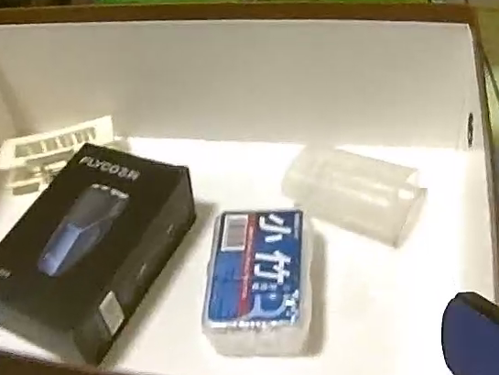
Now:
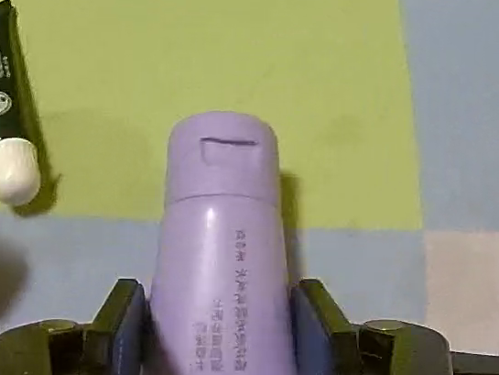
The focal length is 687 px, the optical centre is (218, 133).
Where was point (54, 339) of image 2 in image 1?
on the gripper
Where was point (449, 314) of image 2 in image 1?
out of view
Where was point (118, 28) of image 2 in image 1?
out of view
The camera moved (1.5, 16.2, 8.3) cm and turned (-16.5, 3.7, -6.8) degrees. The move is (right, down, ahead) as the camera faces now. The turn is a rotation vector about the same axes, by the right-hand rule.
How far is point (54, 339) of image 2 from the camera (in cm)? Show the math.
Same point in image 1: it moves with the camera, so can't triangulate
Depth by eye ≈ 9.5 cm
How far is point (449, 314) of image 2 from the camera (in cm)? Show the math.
Same point in image 1: out of view, so can't triangulate
Depth by eye ≈ 16.7 cm
